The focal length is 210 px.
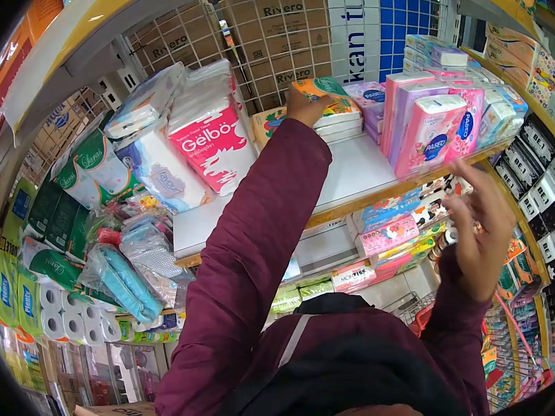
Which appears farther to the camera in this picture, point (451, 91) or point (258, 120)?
point (258, 120)

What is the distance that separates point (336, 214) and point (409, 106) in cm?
20.4

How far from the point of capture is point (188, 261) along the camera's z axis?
13.66 inches

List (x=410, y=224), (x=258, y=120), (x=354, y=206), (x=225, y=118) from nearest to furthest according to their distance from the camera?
(x=225, y=118), (x=354, y=206), (x=258, y=120), (x=410, y=224)

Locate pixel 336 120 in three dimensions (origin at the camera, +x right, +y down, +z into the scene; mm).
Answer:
(105, -159, 355)

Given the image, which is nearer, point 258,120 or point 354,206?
point 354,206

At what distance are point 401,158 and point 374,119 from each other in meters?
0.10

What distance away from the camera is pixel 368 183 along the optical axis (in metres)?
0.34

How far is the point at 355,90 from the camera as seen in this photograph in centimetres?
39.1

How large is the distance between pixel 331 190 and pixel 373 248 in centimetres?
36.2

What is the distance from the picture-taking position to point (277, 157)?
28.3cm

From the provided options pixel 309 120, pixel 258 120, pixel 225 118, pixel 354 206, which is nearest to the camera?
pixel 225 118

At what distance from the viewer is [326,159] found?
0.31 m

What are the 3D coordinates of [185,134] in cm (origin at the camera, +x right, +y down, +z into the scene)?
(-12.2, -9.5, 25.1)

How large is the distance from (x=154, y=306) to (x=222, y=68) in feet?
2.17

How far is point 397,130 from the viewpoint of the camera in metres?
0.28

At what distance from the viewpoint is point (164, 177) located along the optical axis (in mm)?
304

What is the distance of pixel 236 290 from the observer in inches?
8.98

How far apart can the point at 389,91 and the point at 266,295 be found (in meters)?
0.34

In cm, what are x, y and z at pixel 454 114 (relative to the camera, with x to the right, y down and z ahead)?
(24.3, -13.0, 19.6)

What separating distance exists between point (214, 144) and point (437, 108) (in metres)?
0.31

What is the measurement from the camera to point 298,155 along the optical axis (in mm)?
288

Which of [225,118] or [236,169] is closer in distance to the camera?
[225,118]
